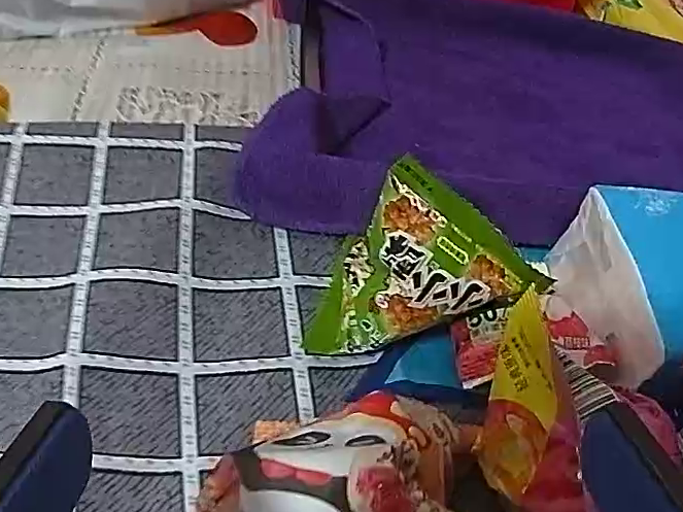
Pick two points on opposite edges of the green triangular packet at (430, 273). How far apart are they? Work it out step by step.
Actual size ≈ 6.3 cm
Edges: (370, 350), (480, 211)
Size in the image = √((480 − 370)² + (350 − 211)²) = 177 px
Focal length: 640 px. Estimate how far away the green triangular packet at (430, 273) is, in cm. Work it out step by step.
Depth = focal length × actual size ÷ size in the image = 640 × 6.3 ÷ 177 = 22.8 cm
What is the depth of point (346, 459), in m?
0.149
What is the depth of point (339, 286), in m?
0.244
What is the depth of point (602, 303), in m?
0.238
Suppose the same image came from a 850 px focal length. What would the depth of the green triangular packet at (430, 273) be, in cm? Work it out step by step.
Depth = focal length × actual size ÷ size in the image = 850 × 6.3 ÷ 177 = 30.3 cm
